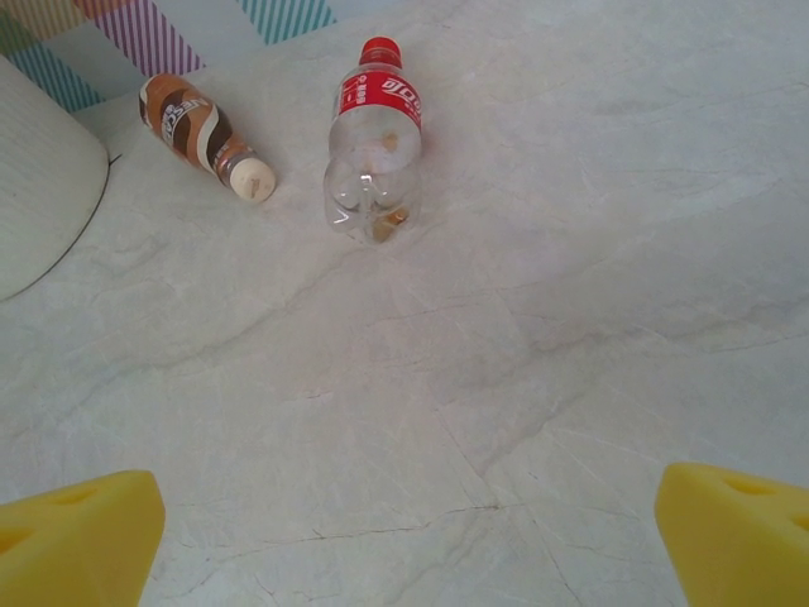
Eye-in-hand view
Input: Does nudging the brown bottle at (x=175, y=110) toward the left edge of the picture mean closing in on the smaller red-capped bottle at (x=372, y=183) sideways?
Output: no
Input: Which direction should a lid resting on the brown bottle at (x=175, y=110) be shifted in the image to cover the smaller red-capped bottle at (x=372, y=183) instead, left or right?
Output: right
